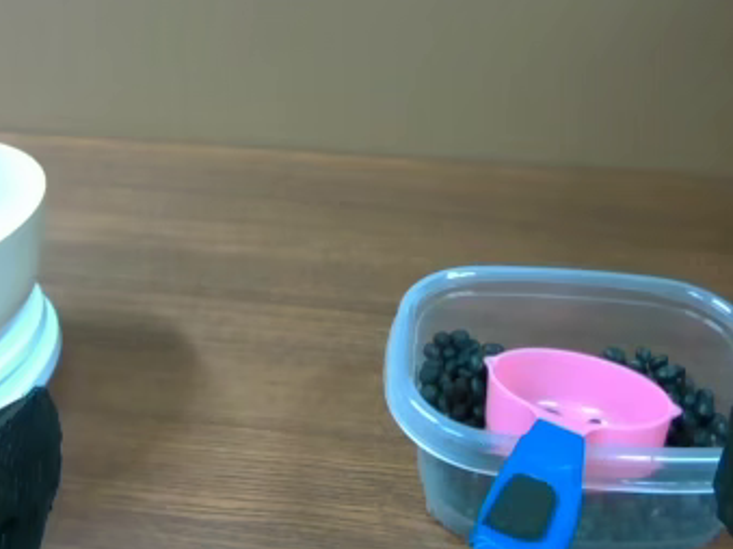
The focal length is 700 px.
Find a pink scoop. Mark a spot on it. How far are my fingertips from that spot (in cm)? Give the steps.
Where the fingertips would meet: pixel (399, 435), depth ≈ 9.5 cm
Pink scoop: pixel (569, 387), depth ≈ 31.6 cm
Ahead = object depth - fingertip depth = 31.6 - 9.5 = 22.1 cm
Right of the fingertips ≈ 7.6 cm
Down from the fingertips ≈ 6.0 cm
Straight-line distance = √(ahead² + right² + down²) = √(22.1² + 7.6² + 6.0²) = 24.1 cm
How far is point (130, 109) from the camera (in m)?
0.637
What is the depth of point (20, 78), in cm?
63.0
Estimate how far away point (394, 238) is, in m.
0.506
